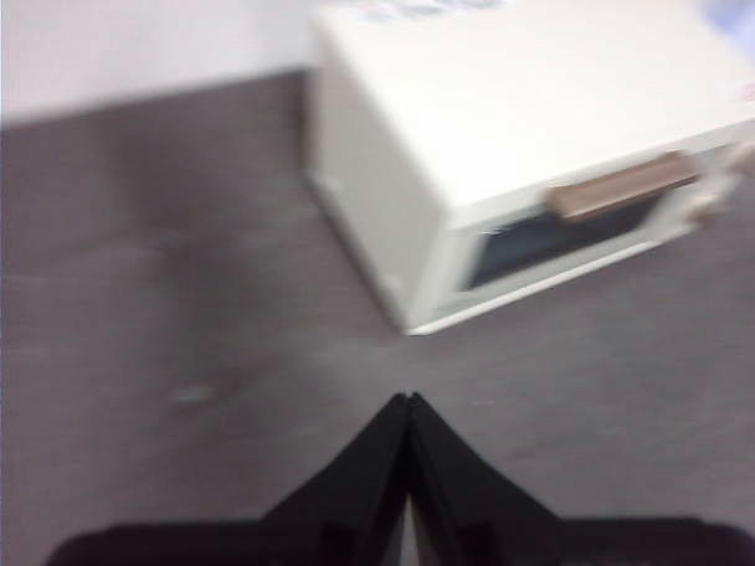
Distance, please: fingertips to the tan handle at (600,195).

32.6 centimetres

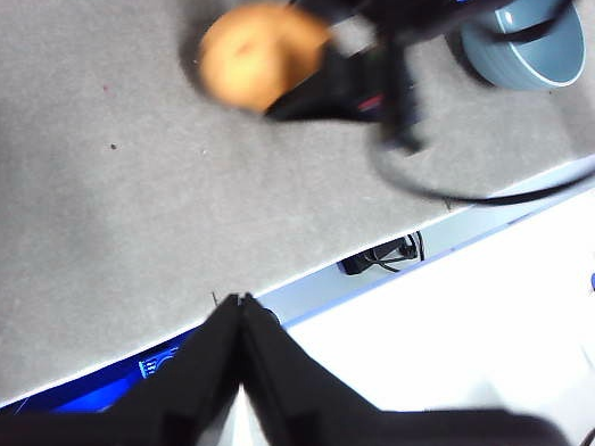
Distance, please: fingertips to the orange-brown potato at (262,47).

21.1 centimetres

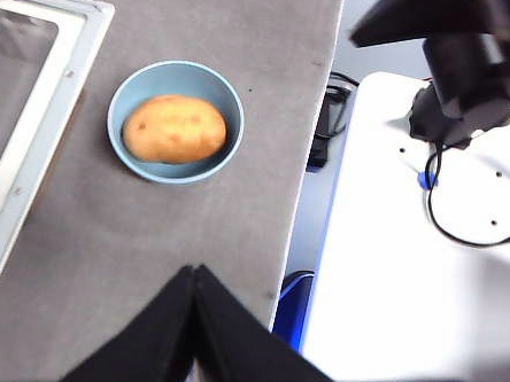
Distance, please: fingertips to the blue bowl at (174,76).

38.0 centimetres

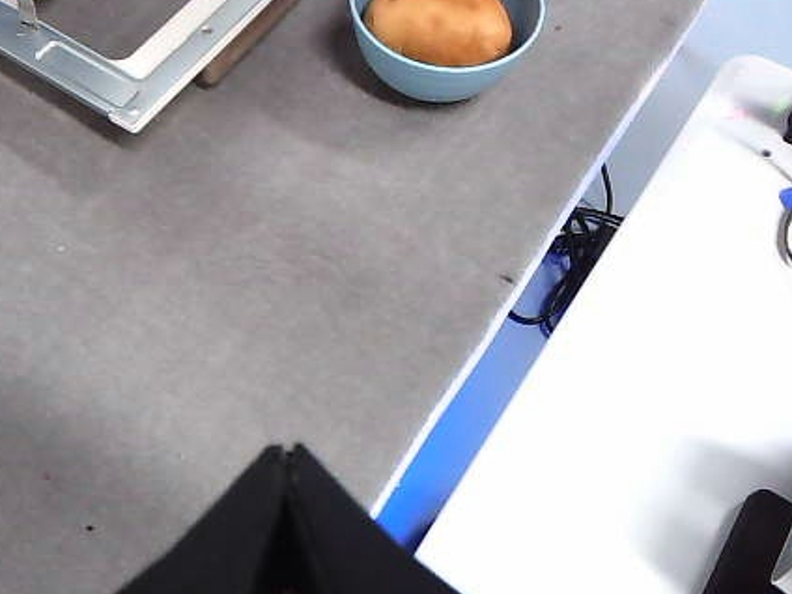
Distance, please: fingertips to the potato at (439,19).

44.9 centimetres

